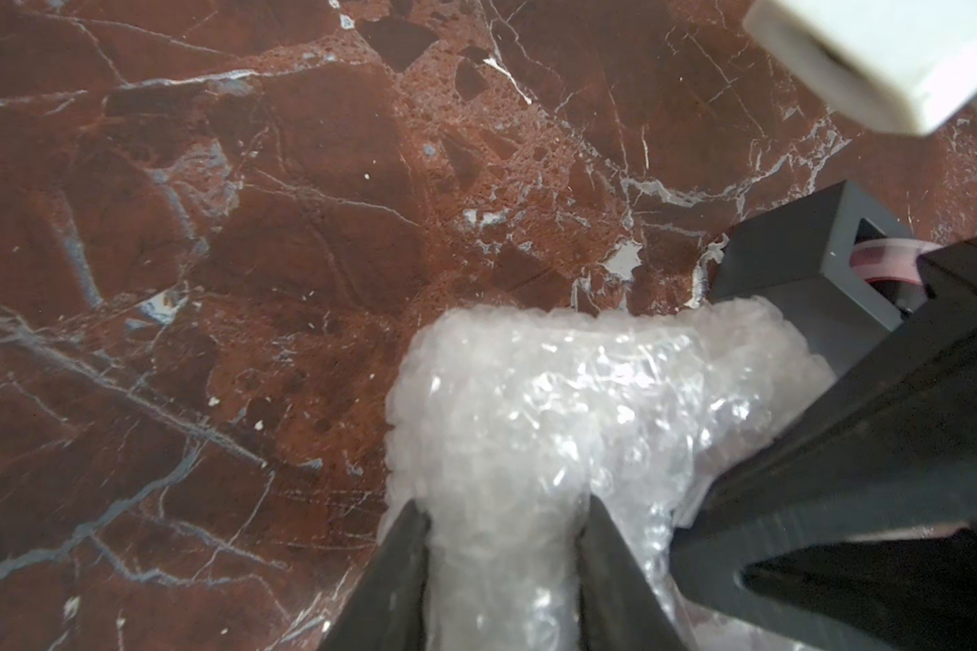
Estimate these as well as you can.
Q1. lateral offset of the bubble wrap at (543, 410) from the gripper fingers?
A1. right 0.3 inches

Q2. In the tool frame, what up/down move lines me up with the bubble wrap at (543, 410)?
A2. up 0.9 inches

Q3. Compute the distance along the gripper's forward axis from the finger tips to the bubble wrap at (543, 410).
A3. 0.2 inches

